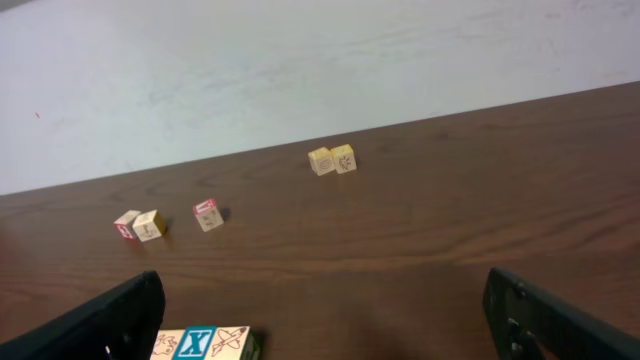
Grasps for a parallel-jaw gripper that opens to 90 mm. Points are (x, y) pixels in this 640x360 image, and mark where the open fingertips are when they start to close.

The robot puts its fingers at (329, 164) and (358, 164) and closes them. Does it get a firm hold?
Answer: No

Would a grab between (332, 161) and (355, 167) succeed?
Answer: No

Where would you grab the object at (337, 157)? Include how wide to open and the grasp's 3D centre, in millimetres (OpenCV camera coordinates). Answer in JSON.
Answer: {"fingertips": [[305, 170], [362, 159]], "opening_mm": 90, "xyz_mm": [25, -21, 498]}

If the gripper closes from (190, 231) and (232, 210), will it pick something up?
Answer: Yes

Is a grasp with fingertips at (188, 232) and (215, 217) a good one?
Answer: No

